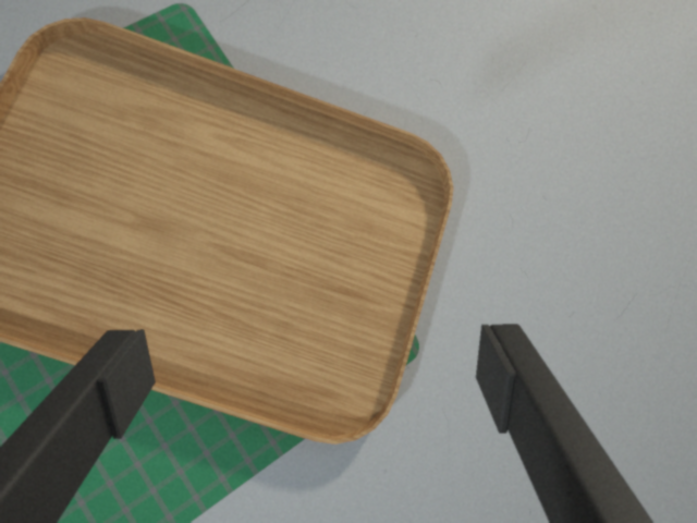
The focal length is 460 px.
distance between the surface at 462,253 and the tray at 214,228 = 15.3cm
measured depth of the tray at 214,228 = 27.2cm
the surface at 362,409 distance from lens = 26.3cm
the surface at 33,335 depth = 25.0cm
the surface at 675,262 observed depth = 30.8cm
